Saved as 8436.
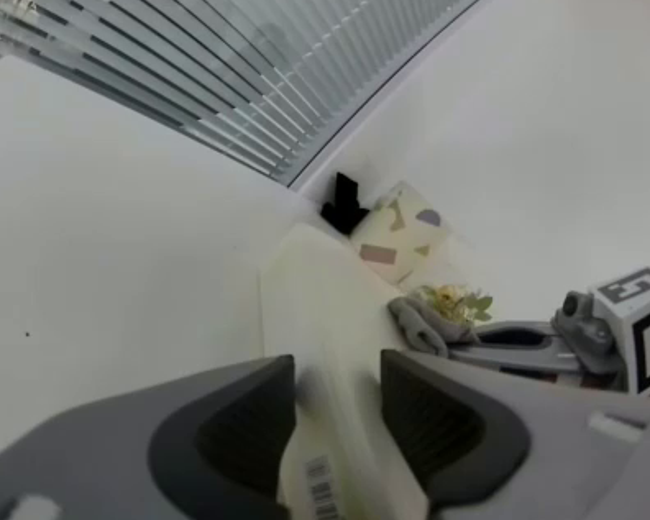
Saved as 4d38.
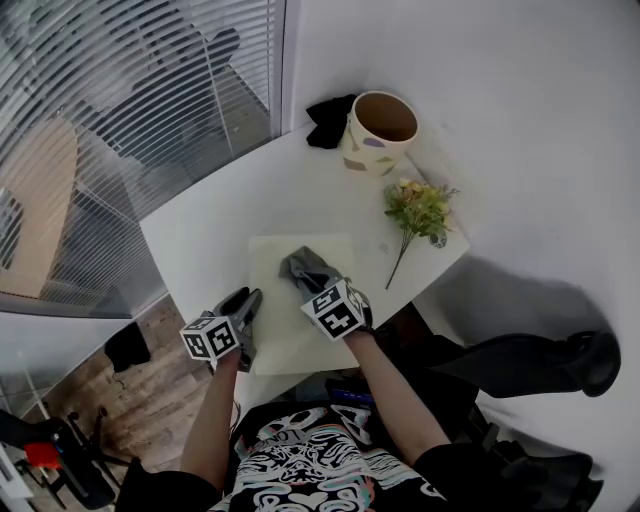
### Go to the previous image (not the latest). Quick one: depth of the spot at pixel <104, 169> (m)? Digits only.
0.14

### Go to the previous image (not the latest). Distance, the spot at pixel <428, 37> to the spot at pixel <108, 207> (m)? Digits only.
0.63

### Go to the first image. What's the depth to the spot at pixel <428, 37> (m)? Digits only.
0.39

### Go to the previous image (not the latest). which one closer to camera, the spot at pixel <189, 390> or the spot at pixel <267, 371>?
spot at pixel <189, 390>

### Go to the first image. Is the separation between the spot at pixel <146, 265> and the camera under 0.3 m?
Yes.

